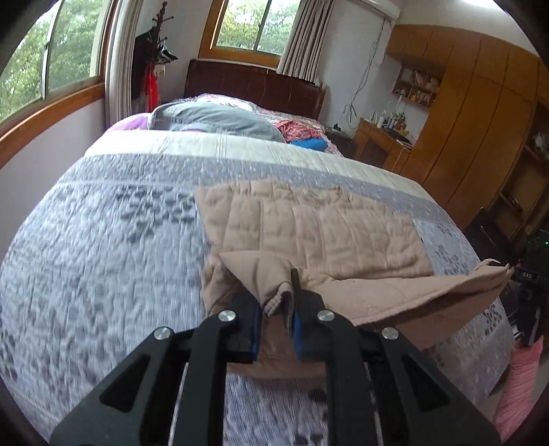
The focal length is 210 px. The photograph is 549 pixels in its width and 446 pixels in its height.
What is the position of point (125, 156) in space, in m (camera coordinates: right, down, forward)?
(-0.447, -0.209, 0.488)

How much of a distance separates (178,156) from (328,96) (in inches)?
116.67

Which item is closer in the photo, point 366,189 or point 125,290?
point 125,290

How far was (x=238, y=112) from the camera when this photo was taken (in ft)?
3.257

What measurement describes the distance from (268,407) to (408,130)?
382.2cm

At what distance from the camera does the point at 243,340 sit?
66 mm

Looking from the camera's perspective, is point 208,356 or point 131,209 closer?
point 208,356

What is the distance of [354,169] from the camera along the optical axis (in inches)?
31.20

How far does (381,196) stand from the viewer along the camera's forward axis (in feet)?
2.249

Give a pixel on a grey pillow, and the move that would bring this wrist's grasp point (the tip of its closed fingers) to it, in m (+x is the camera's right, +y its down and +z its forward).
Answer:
(213,118), offset (-0.306, -0.571, 0.793)

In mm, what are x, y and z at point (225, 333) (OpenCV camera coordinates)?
(-18, 39, 69)

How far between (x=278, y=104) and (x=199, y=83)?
1.122 m

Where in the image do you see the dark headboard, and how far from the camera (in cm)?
(254, 86), 233.7 cm

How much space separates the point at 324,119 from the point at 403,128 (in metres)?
1.419

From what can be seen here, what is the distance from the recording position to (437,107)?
150.0cm

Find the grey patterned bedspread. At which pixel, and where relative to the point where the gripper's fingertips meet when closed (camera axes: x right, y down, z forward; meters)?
[103, 240], offset (-0.314, -0.009, 0.161)

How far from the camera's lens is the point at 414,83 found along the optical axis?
2194 mm

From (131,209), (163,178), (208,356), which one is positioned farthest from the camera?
(163,178)

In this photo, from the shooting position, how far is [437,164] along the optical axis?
1.634m

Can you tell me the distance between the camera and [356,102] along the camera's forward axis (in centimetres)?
278.0

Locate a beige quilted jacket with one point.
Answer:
(309,223)

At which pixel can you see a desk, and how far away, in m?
(377, 144), 2.619 m
